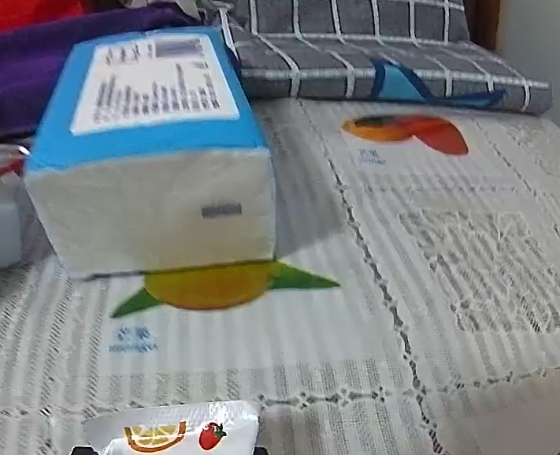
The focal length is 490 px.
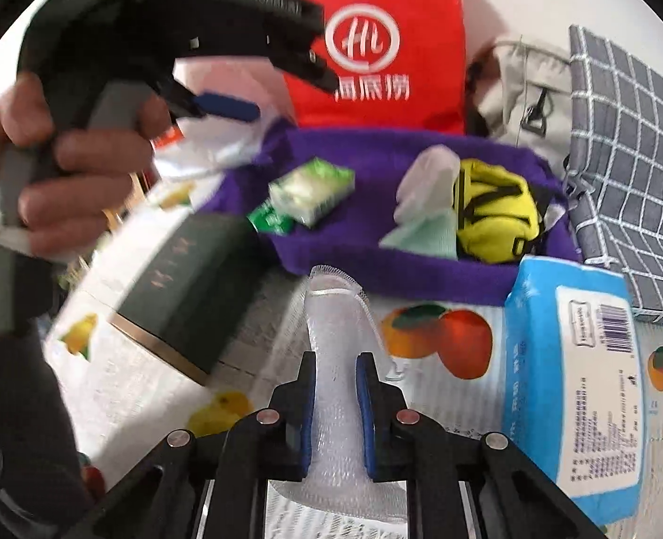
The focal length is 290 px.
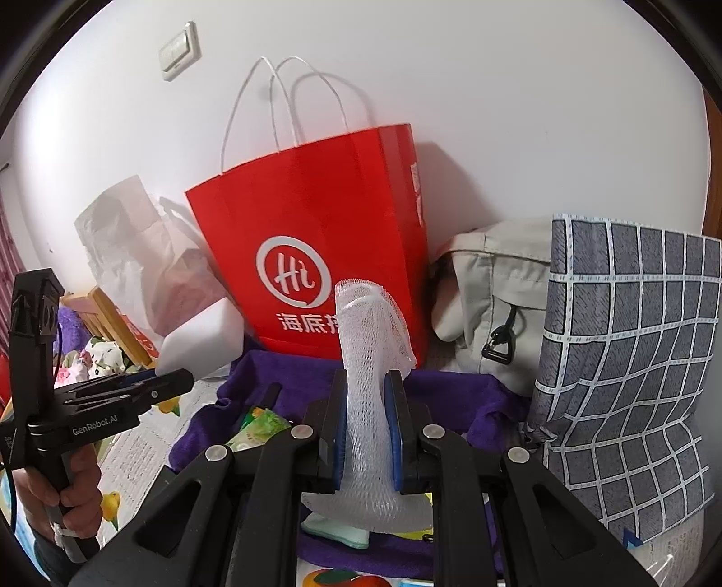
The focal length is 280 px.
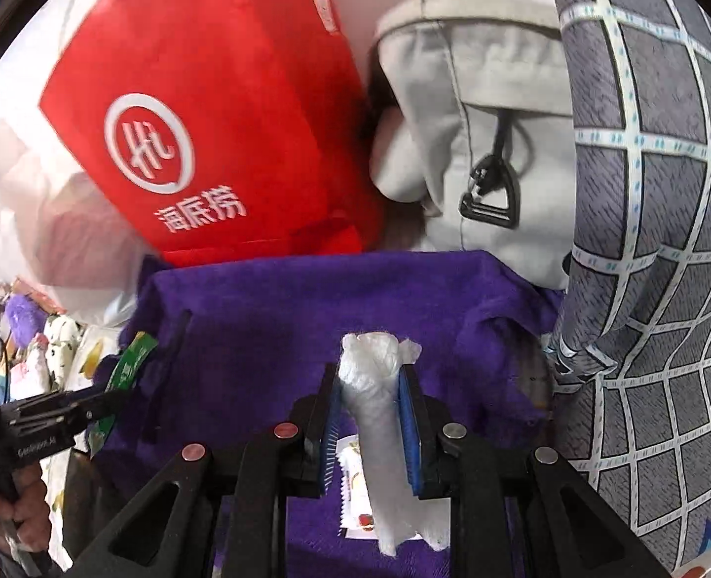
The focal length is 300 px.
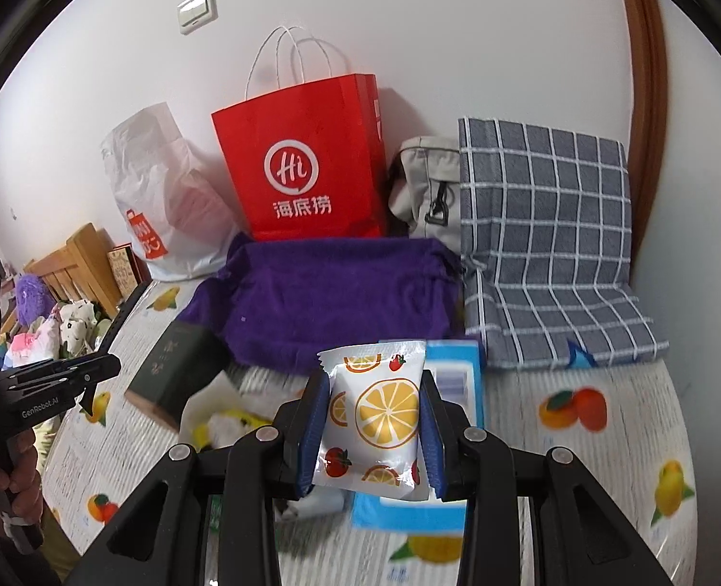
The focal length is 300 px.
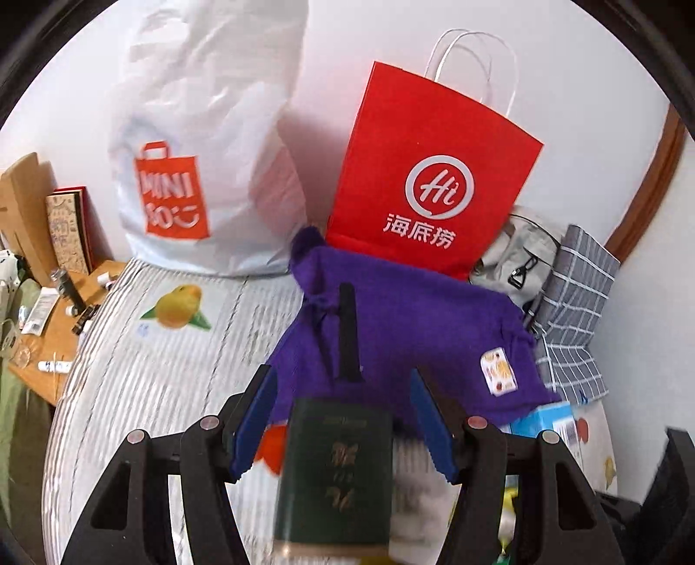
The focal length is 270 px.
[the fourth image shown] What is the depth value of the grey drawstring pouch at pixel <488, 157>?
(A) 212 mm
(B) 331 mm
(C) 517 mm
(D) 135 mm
(D)

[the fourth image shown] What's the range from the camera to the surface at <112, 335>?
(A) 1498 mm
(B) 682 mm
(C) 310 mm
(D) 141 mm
(C)

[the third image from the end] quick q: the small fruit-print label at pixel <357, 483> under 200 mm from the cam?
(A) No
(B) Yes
(B)

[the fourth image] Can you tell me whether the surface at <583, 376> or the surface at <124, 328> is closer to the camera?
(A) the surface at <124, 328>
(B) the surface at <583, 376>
(B)

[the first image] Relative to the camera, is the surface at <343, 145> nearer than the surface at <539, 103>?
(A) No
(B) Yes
(B)

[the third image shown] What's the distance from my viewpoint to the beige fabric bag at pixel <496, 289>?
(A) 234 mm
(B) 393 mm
(A)

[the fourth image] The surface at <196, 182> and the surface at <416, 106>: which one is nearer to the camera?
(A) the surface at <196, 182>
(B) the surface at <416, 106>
(B)

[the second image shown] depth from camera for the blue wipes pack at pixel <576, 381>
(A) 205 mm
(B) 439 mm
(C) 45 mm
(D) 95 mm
(D)

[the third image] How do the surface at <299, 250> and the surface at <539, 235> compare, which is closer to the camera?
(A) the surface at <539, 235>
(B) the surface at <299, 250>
(A)

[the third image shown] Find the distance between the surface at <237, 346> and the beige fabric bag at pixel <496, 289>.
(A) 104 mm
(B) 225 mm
(B)

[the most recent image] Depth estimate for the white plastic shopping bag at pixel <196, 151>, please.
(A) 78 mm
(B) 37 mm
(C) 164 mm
(C)

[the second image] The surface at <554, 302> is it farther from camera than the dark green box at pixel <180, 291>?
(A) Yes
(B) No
(B)

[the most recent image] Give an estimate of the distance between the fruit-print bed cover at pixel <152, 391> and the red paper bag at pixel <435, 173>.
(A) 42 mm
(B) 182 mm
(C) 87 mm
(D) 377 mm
(D)

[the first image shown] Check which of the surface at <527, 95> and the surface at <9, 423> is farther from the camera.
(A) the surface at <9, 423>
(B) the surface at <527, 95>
(B)

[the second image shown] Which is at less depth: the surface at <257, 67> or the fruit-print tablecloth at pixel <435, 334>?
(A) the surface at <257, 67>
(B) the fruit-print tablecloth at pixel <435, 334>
(B)

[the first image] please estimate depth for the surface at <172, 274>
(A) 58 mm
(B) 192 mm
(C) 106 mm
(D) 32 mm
(B)

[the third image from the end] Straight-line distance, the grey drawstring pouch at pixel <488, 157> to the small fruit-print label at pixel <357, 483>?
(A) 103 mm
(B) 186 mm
(B)

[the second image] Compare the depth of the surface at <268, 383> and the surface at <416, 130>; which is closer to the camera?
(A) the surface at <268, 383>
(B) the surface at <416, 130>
(A)

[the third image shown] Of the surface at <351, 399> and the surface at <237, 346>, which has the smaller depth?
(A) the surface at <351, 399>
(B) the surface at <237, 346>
(A)

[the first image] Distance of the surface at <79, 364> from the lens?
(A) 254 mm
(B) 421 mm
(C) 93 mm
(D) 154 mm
(D)

